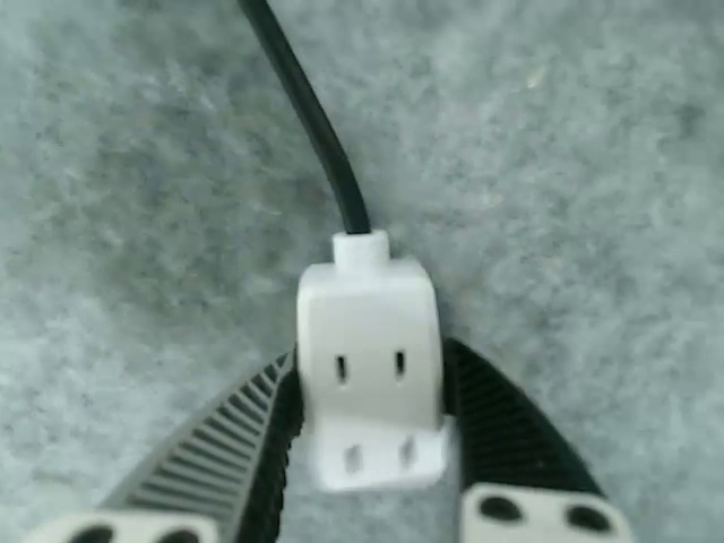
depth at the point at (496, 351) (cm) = 12.9
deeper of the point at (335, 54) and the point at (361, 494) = point at (361, 494)
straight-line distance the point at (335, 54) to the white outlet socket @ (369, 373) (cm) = 6.6
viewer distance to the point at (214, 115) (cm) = 11.1
